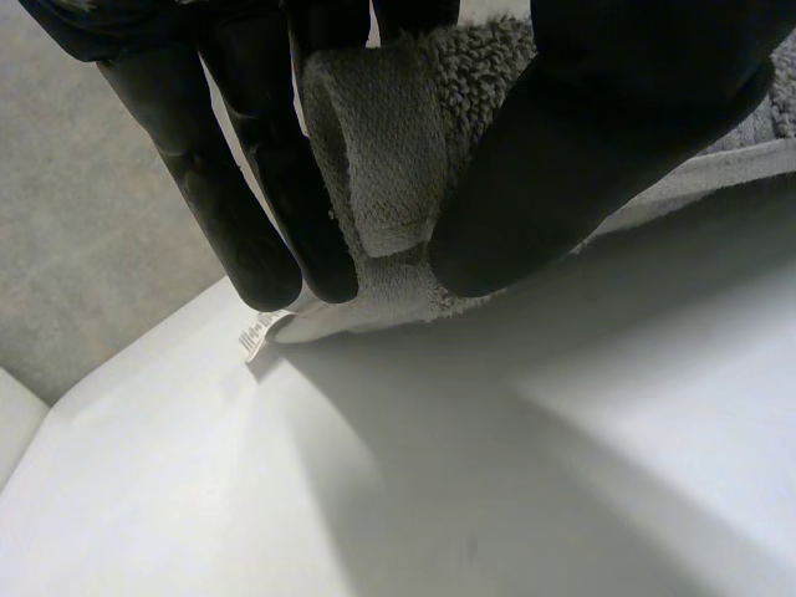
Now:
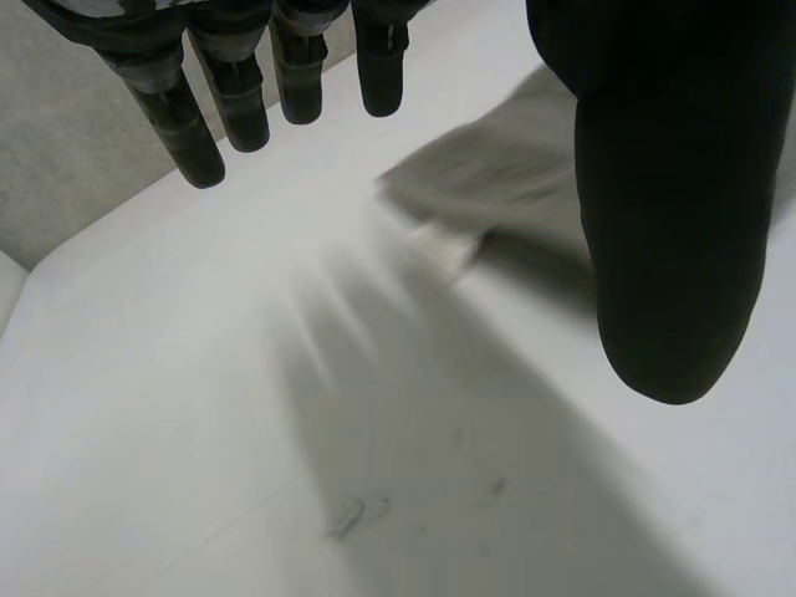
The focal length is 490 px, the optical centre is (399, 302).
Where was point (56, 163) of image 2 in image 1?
[85, 300]
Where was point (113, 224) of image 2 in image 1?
[134, 353]
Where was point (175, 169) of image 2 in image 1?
[196, 297]
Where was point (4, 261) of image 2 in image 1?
[27, 398]
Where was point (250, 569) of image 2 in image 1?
out of view
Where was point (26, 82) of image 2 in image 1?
[64, 230]
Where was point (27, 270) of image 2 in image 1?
[49, 405]
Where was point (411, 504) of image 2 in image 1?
out of view
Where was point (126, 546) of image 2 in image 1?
out of view
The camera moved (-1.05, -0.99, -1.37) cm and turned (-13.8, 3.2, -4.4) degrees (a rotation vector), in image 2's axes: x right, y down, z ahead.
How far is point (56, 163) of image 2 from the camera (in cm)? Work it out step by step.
Same point in image 1: (85, 300)
Lens distortion: small
Without the rotation = (85, 300) rotated by (13.8, -3.2, 4.4) degrees = (38, 149)
Shift in x = 38 - 56 = -18 px
Pixels from centre = 38 - 399 = -361 px
Depth = (focal length · move right - pixels from centre · move ahead) / shift = (490 · (-1.05) - (-361) · (-1.37)) / (-18) = (-514.5 - 494.57) / (-18) = -1009.07 / (-18) = 56.1 cm
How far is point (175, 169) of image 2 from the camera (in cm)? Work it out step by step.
Same point in image 1: (196, 297)
Lens distortion: small
Without the rotation = (196, 297) rotated by (13.8, -3.2, 4.4) degrees = (161, 157)
Shift in x = 161 - 175 = -14 px
Pixels from centre = 161 - 399 = -238 px
Depth = (focal length · move right - pixels from centre · move ahead) / shift = (490 · (-1.05) - (-238) · (-1.37)) / (-14) = (-514.5 - 326.06) / (-14) = -840.56 / (-14) = 60.0 cm
